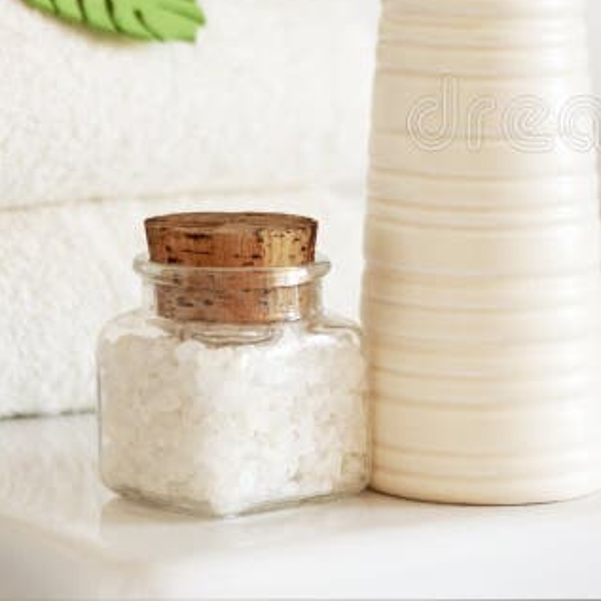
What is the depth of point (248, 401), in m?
0.931
